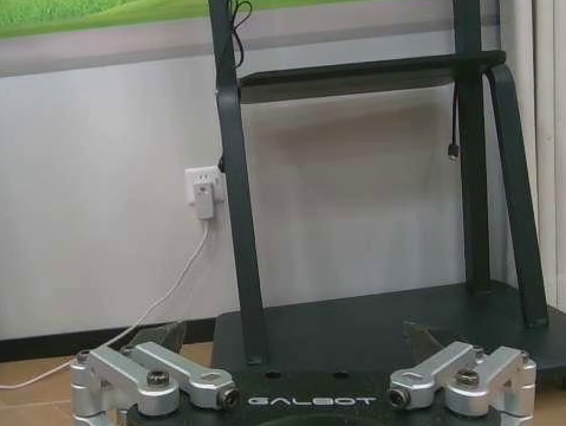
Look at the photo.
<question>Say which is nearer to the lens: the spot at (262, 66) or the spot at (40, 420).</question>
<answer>The spot at (40, 420)</answer>
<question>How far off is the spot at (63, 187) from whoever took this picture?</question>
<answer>1102 mm</answer>
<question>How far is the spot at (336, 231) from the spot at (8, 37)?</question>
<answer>889 mm</answer>
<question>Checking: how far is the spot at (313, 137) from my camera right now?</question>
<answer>1117 mm</answer>
